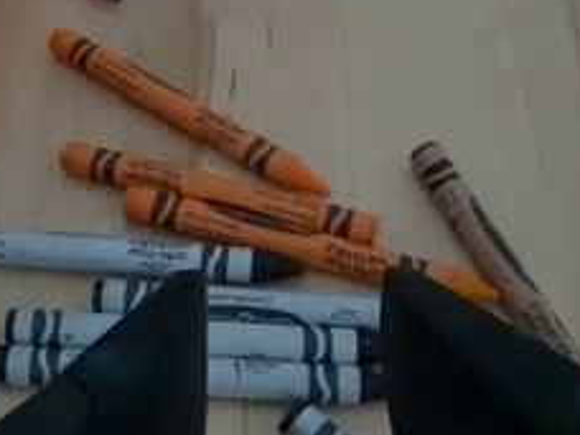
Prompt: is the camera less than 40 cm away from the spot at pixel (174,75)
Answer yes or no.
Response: Yes

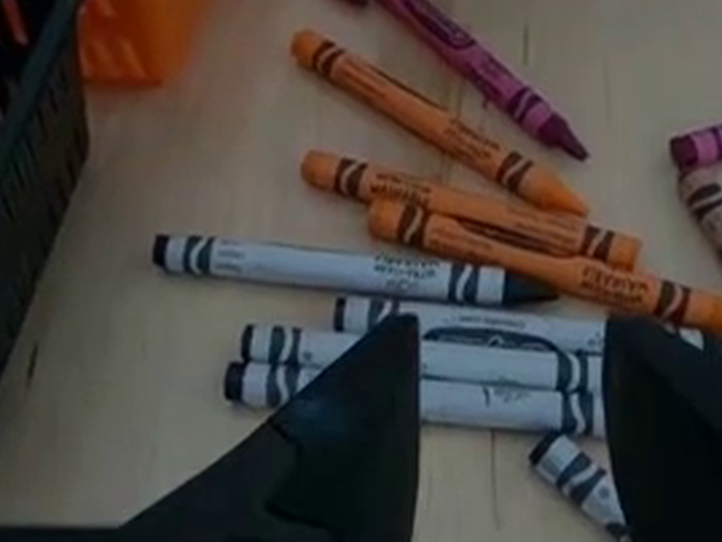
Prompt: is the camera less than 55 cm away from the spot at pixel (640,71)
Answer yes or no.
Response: Yes

